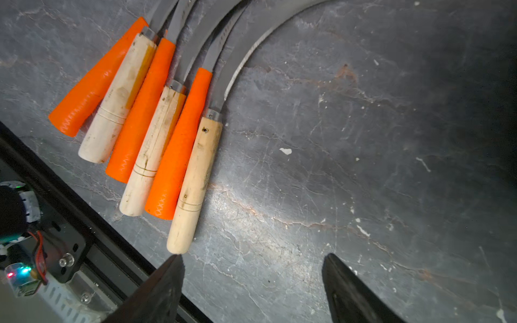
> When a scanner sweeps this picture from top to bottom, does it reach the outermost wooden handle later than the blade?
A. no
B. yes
B.
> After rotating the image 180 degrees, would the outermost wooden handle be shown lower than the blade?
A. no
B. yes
A.
